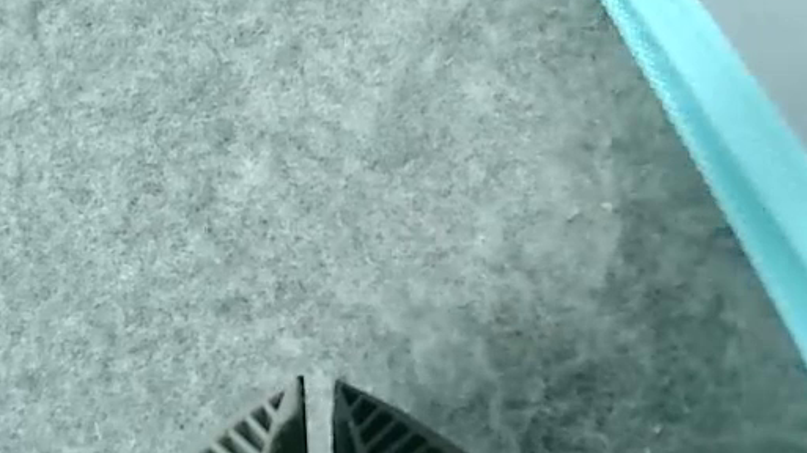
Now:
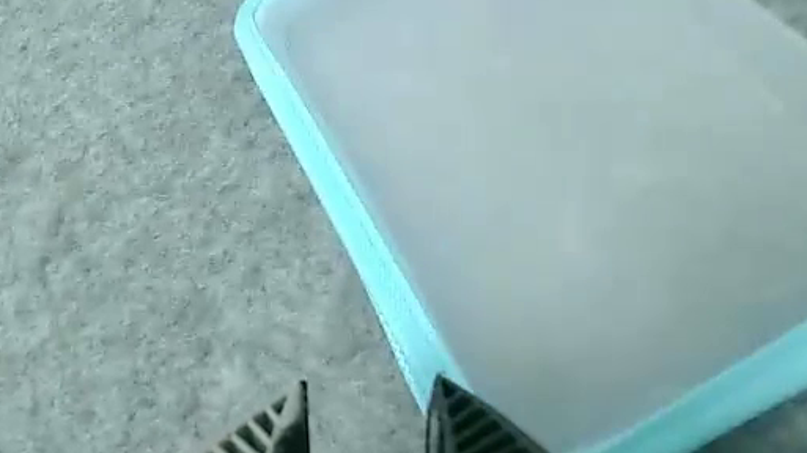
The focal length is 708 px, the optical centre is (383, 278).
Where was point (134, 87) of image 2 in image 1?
out of view
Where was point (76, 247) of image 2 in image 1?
out of view
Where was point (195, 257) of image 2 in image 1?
[219, 23]
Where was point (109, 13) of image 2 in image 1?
out of view
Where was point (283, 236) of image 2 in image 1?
[330, 10]
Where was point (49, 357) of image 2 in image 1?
[37, 122]
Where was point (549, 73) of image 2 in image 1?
out of view
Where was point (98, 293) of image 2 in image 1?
[98, 53]
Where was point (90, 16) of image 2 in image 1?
out of view
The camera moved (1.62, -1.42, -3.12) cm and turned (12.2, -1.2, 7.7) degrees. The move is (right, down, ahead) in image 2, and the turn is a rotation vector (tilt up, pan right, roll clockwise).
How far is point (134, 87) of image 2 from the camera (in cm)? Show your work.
Match in image 1: out of view, so can't triangulate
Estimated depth: about 29.7 cm
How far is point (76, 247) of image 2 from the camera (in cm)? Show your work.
Match in image 1: out of view, so can't triangulate
Estimated depth: about 26.6 cm
